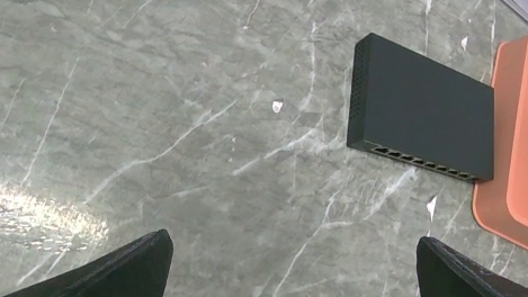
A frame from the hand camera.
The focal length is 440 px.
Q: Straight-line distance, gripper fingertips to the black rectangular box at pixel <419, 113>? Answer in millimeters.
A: ~283 millimetres
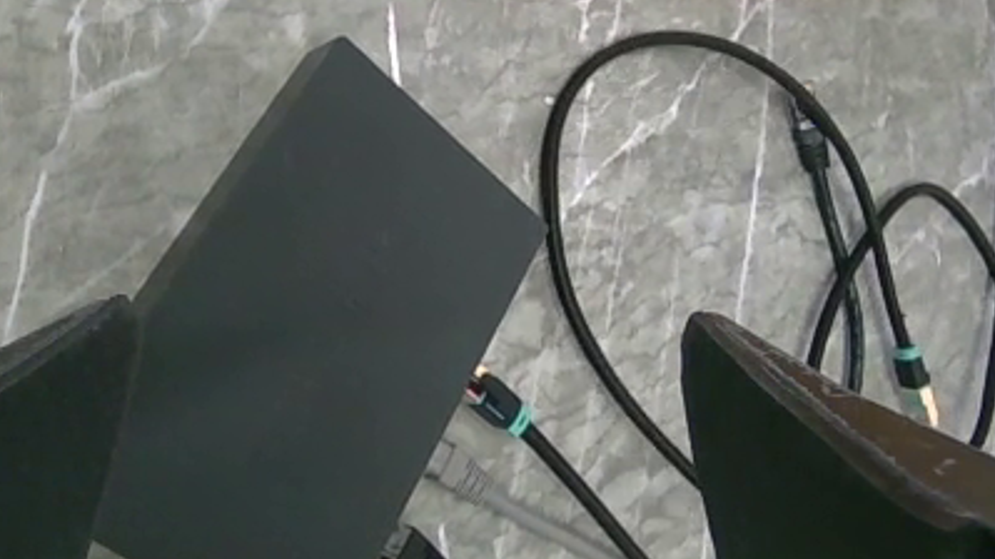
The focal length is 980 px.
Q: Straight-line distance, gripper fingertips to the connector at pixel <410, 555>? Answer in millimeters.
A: ~181 millimetres
